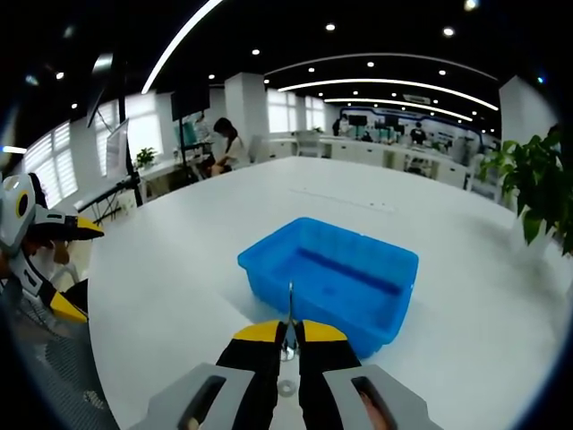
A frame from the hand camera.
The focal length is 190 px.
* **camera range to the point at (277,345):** 7 cm
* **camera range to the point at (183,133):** 144 cm
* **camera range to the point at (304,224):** 26 cm
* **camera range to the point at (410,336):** 14 cm
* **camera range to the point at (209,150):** 221 cm
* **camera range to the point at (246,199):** 50 cm
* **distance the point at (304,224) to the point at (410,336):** 20 cm
